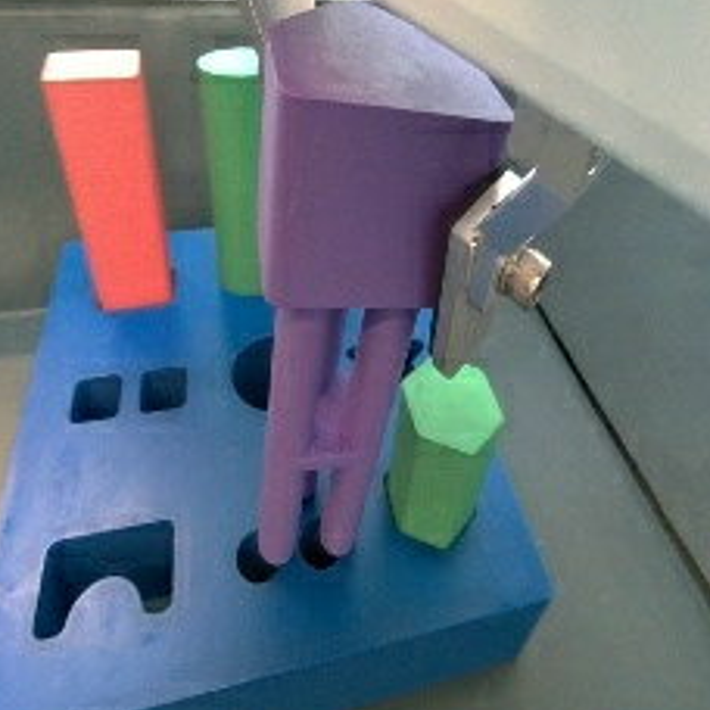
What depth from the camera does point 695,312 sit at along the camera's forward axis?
309 millimetres

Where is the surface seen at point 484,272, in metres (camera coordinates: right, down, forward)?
(0.031, -0.015, 0.115)

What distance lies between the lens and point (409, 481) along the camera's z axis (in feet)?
0.654

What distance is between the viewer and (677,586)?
269 millimetres

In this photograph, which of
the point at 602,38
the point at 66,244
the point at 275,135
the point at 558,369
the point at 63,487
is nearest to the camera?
the point at 602,38

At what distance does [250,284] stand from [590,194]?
11.00 inches

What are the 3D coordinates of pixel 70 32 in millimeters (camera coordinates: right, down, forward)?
(-176, -150, 299)

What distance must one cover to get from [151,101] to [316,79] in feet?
0.874

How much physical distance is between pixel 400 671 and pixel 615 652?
0.393 ft

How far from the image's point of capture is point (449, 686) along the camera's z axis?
230 mm

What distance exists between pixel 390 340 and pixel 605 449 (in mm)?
235

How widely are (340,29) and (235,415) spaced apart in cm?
15.8

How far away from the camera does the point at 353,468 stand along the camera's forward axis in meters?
0.180

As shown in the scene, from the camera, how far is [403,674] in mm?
211

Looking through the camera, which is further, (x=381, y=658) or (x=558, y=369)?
(x=558, y=369)

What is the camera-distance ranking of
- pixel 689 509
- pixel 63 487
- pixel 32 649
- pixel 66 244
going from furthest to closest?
pixel 66 244 → pixel 689 509 → pixel 63 487 → pixel 32 649

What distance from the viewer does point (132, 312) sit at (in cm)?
28.3

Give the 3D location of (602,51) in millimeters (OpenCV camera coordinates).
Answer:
(33, -30, 64)

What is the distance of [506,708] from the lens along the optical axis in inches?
8.91

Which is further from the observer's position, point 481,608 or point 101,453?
point 101,453

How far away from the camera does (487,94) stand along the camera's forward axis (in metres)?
0.120

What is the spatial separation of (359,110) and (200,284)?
22.0 centimetres

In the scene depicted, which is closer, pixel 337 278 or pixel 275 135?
pixel 275 135
